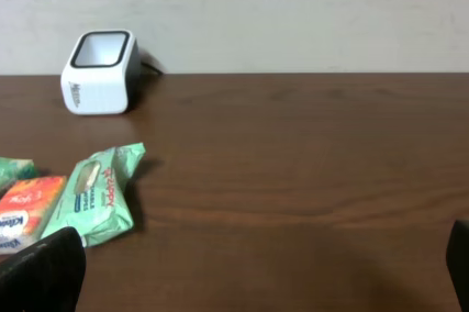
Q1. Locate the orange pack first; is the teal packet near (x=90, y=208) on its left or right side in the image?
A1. right

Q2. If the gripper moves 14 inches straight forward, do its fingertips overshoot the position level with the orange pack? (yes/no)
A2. yes

